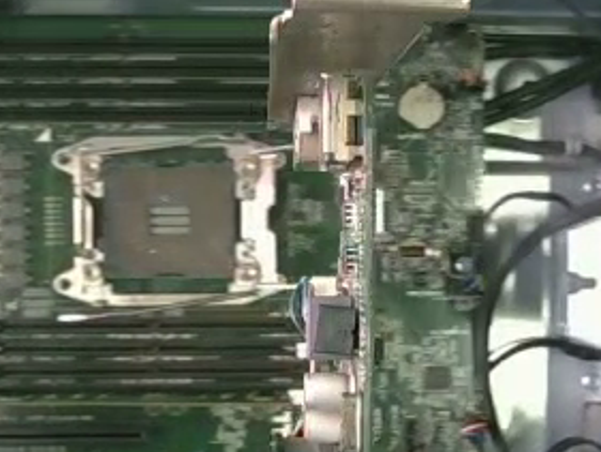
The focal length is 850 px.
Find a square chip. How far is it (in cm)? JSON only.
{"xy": [170, 217], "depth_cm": 37.7}
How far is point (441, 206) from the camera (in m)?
0.384
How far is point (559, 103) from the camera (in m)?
0.404
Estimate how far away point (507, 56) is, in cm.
39.5
